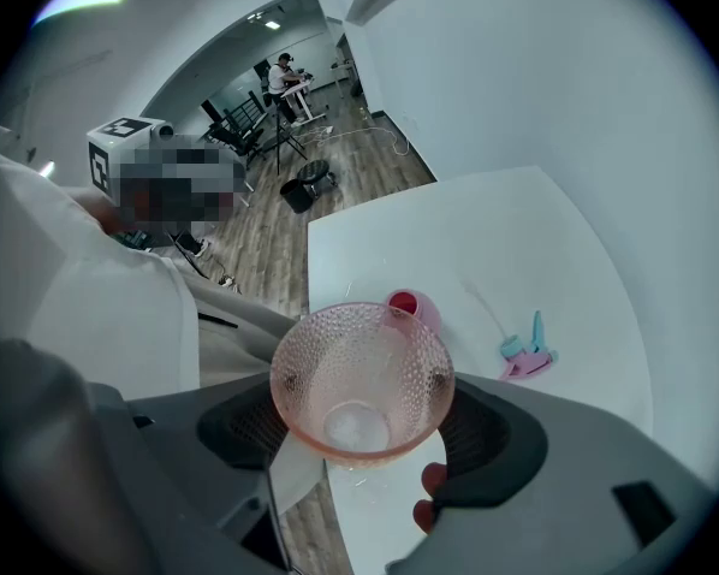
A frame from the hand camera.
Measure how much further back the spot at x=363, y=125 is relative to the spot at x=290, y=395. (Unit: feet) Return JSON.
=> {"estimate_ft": 7.0}
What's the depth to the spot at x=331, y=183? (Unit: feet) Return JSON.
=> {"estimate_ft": 5.7}
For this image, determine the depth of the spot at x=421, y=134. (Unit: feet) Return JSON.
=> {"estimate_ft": 3.9}
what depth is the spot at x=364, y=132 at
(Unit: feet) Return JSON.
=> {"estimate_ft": 6.9}
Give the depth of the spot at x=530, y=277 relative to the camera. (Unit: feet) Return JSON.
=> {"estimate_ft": 0.8}
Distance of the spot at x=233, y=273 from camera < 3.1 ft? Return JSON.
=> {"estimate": false}
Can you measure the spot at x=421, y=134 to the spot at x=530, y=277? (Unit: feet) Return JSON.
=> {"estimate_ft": 5.3}
